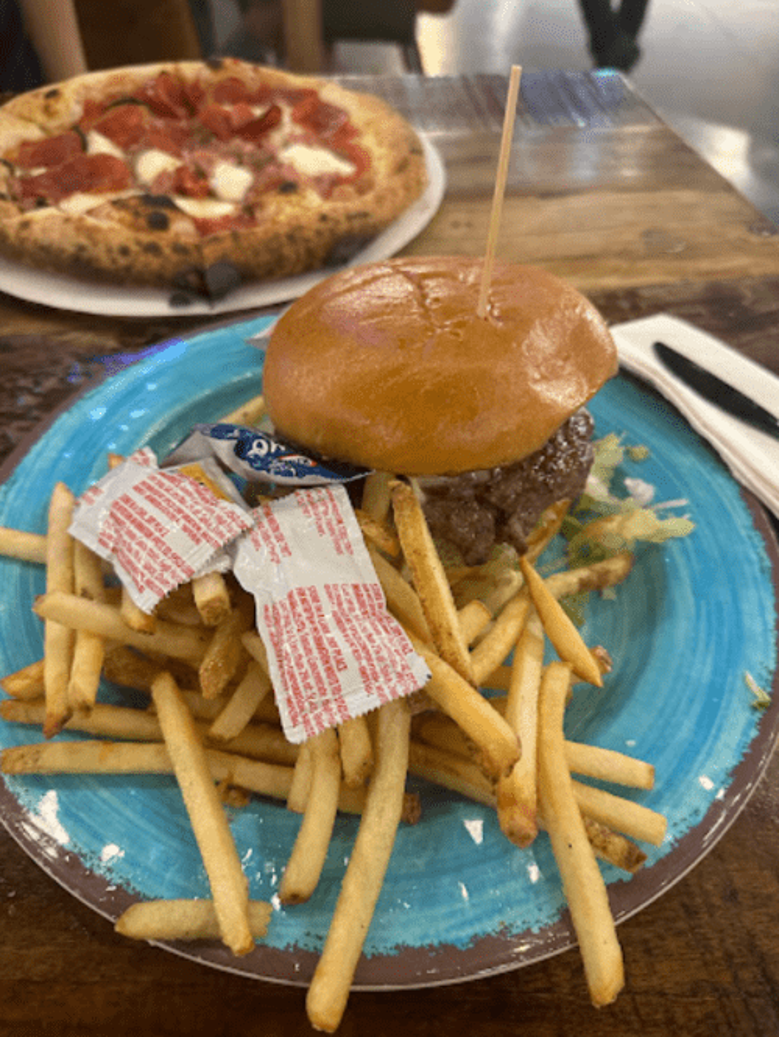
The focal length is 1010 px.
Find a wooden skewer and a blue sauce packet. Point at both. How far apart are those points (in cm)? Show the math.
Wooden skewer: at (499, 187), depth ≈ 29.4 cm
Blue sauce packet: at (260, 456), depth ≈ 31.7 cm
Gap in the image plane ≈ 10.6 cm
Depth gap = 31.7 − 29.4 = 2.3 cm
Total distance = √(gap in the image plane² + depth gap²) = √(10.6² + 2.3²) = 10.8 cm
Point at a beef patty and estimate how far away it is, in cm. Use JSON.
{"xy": [508, 492], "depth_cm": 33.9}
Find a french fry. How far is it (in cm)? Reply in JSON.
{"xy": [574, 847], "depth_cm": 24.4}
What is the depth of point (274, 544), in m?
0.290
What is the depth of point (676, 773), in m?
0.276
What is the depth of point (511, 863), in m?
0.260
